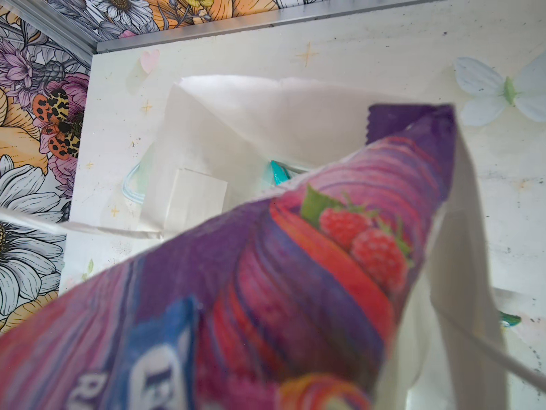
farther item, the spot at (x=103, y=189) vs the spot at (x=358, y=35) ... spot at (x=103, y=189)
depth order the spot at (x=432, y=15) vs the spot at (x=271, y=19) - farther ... spot at (x=271, y=19)
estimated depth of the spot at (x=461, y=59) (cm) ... 32.2
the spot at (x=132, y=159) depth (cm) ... 46.3
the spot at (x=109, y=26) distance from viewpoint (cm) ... 50.2
